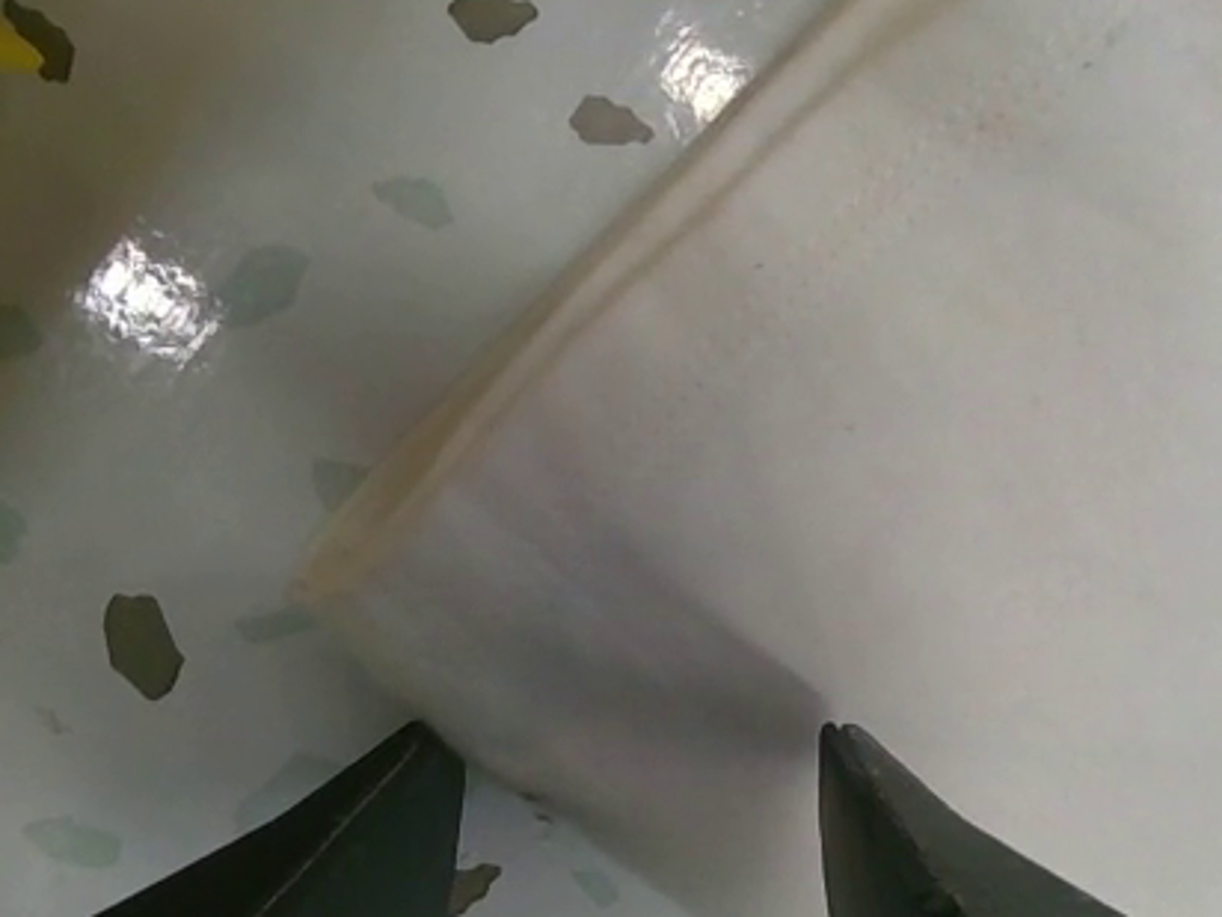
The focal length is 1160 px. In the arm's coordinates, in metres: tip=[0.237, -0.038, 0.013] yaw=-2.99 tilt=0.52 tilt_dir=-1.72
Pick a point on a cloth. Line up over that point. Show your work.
Cloth: at (1045, 413)
Spot straight below the gripper: (628, 725)
Offset right in the picture: about 0.055 m
Offset up in the picture: about 0.040 m
Picture right, in the arm's axes = (cos(yaw), sin(yaw)) = (cos(-2.99), sin(-2.99)) = (-0.989, -0.151)
Picture up, in the arm's axes = (-sin(yaw), cos(yaw)) = (0.151, -0.989)
Move = offset right * picture right + offset up * picture up = 0.055 * (-0.989, -0.151) + 0.040 * (0.151, -0.989) = (-0.048, -0.048) m
Goal = tip + move = (0.237, -0.038) + (-0.048, -0.048) = (0.189, -0.086) m
Distance to move = sqrt((-0.048)^2 + (-0.048)^2) = 0.068 m
Lined up before moving (within 0.02 m)? 0.068 >= 0.02, so no
